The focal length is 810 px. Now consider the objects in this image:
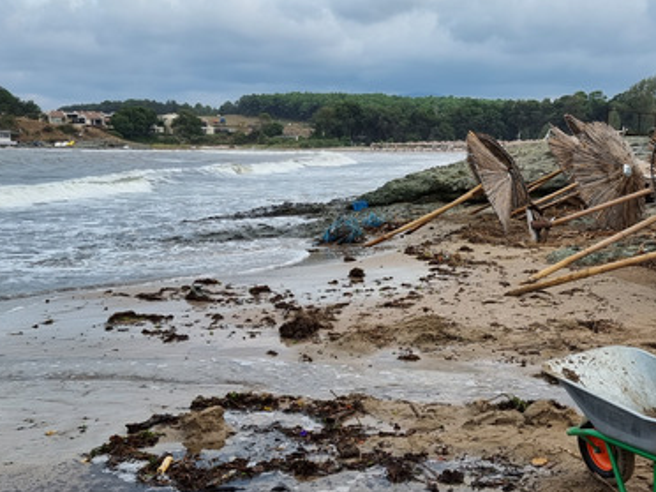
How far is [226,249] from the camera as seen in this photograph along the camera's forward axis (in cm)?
1787

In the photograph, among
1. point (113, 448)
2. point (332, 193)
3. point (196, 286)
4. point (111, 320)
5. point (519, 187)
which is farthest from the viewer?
point (332, 193)

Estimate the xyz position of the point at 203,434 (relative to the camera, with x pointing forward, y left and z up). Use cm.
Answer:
(614, 91, -140)

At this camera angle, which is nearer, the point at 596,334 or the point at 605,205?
the point at 596,334

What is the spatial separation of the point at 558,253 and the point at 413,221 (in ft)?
18.5

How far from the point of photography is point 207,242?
19.1m

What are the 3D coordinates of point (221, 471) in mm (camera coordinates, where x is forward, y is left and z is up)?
(5423, 692, -1489)

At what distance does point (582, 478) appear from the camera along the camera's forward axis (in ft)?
15.9

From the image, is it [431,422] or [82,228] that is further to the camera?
[82,228]

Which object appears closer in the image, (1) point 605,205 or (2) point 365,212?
(1) point 605,205

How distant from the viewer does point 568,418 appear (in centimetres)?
588

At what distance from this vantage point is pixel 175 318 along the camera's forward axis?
10.5 meters

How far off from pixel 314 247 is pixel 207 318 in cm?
725

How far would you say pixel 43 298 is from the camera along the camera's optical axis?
1240cm

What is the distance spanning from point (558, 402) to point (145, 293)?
7442 mm

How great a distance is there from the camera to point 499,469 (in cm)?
512

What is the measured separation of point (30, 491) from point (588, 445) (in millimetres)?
3491

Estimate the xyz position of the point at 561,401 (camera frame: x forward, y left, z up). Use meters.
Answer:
(6.45, -1.92, -1.28)

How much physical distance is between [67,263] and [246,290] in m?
5.24

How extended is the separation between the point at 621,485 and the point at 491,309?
5.74 metres

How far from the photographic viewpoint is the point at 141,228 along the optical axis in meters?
22.4

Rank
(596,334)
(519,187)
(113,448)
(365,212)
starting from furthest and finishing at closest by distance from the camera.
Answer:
(365,212) > (519,187) > (596,334) > (113,448)

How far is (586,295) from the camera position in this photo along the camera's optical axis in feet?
33.9
